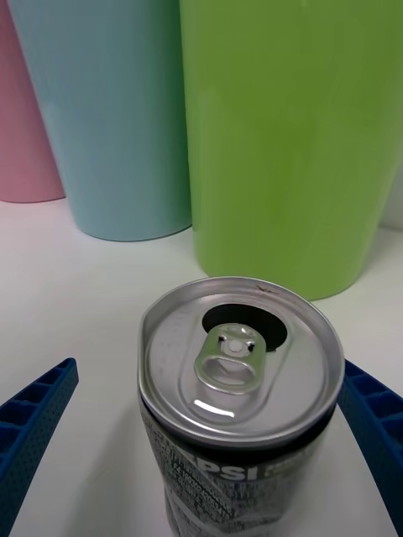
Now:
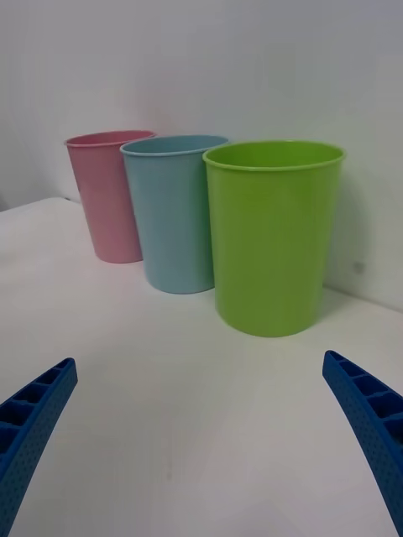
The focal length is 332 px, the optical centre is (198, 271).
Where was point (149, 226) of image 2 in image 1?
[64, 112]
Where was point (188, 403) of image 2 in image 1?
hidden
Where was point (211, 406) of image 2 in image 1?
hidden
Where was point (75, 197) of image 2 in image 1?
out of view
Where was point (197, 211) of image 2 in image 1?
[158, 75]
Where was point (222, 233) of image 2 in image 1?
[222, 90]
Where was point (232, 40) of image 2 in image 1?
out of view
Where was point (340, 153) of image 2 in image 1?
out of view
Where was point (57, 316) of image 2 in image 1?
out of view
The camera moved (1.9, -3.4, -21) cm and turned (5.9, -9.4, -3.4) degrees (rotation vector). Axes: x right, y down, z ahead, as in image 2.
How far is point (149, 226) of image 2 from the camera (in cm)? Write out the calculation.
Same point in image 1: (64, 112)
Lens distortion: small
Corrected for the turn = (64, 112) rotated by (-5.9, 9.4, 3.4) degrees = (136, 153)
Shift in y = 153 − 226 = -73 px
Pixels from centre = 153 − 271 = -118 px
Depth = (focal length × move down − pixels from centre × move ahead) ÷ shift = (332 × (-3.4) − (-118) × (-21)) ÷ (-73) = (-1128.8 − 2478) ÷ (-73) = -3606.8 ÷ (-73) = 49.4 cm
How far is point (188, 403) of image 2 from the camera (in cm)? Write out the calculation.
Same point in image 1: hidden, so can't triangulate
Depth ≈ 35.3 cm
